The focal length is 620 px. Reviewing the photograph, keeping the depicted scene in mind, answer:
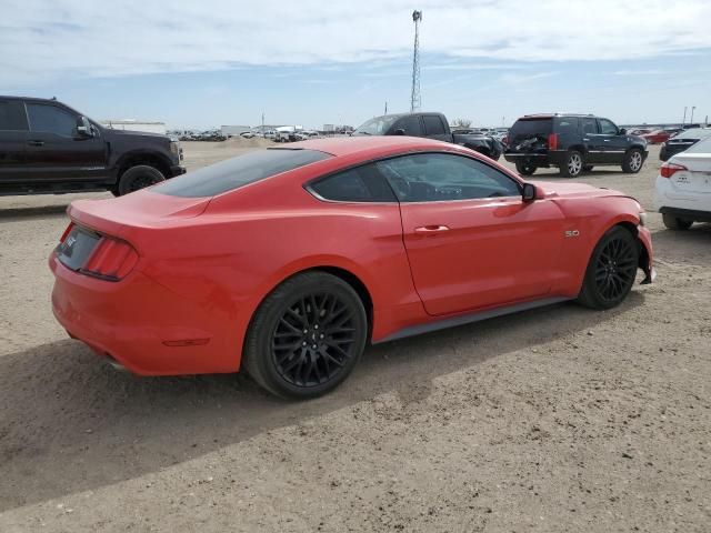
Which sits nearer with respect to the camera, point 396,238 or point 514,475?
point 514,475

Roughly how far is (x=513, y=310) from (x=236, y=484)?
7.99 feet

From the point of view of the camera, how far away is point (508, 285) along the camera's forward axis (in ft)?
14.0

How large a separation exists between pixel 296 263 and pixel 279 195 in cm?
42

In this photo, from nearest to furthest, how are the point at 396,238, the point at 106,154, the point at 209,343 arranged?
the point at 209,343, the point at 396,238, the point at 106,154

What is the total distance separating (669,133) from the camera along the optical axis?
4572 centimetres

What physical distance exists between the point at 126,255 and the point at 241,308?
0.61 m

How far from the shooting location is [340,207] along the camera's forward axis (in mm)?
3559

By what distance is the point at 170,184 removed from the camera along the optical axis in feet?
13.1

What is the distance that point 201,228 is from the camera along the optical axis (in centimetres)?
308

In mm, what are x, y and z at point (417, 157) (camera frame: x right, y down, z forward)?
(403, -714, 4035)

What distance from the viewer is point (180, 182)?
156 inches

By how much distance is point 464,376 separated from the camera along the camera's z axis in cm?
377

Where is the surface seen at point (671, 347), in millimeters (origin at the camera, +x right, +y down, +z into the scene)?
(2157, 550, 4219)

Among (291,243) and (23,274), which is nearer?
(291,243)

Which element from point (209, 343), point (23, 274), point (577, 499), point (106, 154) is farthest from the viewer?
point (106, 154)

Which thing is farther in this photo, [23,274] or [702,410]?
[23,274]

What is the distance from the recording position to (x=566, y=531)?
7.82ft

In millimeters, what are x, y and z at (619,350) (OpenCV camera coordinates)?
(1776, 565, 4160)

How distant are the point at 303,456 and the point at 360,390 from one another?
0.77 meters

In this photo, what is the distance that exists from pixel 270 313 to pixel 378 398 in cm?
82

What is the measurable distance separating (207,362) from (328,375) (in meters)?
0.71

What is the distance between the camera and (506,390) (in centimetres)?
359
